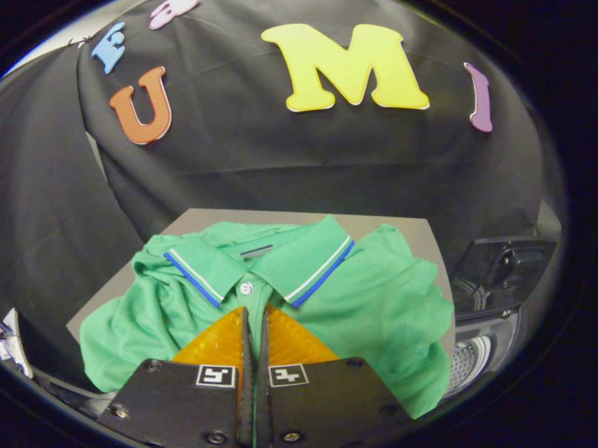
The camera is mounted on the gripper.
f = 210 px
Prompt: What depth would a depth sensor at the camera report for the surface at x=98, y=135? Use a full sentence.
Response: Relative to the camera, the surface at x=98, y=135 sits at a depth of 49 cm.

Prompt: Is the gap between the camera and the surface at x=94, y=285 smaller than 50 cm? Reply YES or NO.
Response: NO

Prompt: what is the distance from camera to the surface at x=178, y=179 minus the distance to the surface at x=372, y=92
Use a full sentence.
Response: From the camera, the surface at x=178, y=179 is more distant than the surface at x=372, y=92 by 24 cm.

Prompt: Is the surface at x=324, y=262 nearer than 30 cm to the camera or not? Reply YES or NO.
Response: YES

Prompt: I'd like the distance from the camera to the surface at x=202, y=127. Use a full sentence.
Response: The camera is separated from the surface at x=202, y=127 by 50 cm.

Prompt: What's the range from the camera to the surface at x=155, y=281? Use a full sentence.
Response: Seen from the camera, the surface at x=155, y=281 lies at a depth of 16 cm.

